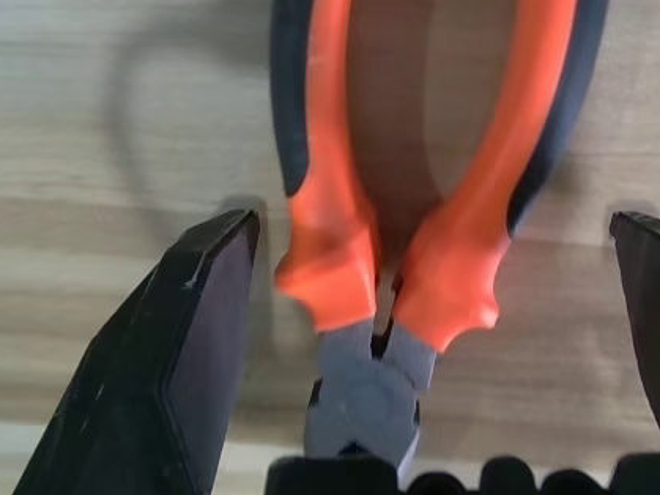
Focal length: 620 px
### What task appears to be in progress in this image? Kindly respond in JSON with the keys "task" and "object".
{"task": "positioning an open gripper around a hand tool, apparently to grasp it", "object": "pliers"}

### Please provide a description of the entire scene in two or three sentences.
A pair of pliers with orange and black handles and a grey metal head lies on a light, wood-grained surface. Black gripper fingers are visible at the left and right edges of the view, and a dark, bumpy edge runs along part of the bottom.

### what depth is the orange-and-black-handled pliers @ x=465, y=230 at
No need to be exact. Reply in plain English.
11 cm from the camera.

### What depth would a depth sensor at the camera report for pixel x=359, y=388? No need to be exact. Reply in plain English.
About 12 cm from the camera.

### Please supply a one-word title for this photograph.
Pliers

